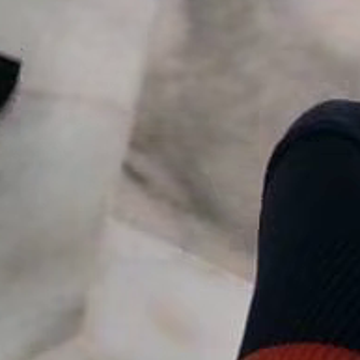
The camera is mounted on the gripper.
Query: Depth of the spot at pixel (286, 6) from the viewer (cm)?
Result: 64.4 cm
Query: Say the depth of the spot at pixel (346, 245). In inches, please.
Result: 3.0 in
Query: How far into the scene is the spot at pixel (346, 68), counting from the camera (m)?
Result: 0.623 m
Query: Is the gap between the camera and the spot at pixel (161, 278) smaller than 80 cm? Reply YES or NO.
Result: YES
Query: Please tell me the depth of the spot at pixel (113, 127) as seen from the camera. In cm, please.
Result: 69.1 cm
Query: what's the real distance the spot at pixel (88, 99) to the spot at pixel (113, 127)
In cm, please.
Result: 3.6 cm
